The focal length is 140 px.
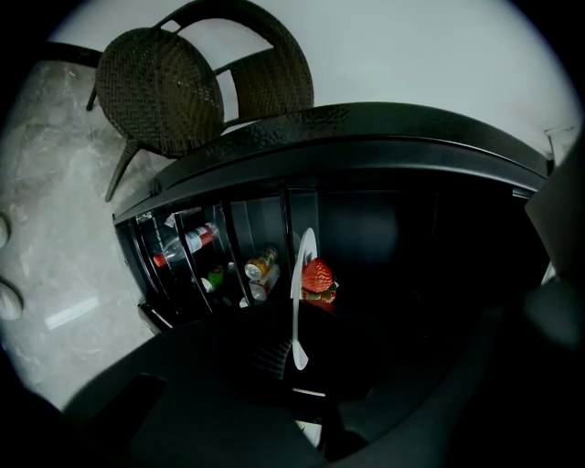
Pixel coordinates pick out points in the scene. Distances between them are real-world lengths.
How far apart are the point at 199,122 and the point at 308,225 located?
0.438 m

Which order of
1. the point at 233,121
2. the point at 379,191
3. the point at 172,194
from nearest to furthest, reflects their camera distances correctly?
the point at 172,194 → the point at 379,191 → the point at 233,121

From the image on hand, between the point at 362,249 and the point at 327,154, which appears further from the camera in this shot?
the point at 362,249

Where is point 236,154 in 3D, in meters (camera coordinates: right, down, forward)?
(-0.034, -0.047, 0.071)

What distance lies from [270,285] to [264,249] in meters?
0.113

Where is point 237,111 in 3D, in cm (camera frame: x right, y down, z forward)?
(-19.9, -43.4, 37.3)

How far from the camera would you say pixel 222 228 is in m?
0.460

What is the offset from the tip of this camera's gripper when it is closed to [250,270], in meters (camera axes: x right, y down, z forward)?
(-0.127, 0.050, 0.261)

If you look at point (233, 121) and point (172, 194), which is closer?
point (172, 194)

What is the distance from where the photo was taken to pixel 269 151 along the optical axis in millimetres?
66

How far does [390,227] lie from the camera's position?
1.076 ft

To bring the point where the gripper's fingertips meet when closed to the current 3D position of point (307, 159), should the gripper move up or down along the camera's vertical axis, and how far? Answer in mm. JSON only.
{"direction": "up", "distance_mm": 89}

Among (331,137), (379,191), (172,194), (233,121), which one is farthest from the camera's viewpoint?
(233,121)

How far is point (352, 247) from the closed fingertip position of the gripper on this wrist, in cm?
29.4

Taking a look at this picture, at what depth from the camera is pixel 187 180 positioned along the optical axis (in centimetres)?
9.0

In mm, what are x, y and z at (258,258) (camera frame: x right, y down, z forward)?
(-102, 72, 389)

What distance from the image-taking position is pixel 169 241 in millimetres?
319

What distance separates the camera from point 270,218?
0.407 metres

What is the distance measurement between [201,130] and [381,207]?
548mm

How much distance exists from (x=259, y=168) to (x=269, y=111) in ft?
1.580

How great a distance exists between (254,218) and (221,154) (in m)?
0.351

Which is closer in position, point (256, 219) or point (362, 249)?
point (362, 249)

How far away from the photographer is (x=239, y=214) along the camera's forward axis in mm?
423

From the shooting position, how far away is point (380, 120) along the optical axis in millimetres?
46

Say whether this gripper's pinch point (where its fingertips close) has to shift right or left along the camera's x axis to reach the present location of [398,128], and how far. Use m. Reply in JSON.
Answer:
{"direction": "right", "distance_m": 0.040}

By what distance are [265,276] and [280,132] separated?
1.252ft

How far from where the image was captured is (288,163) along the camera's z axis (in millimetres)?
66
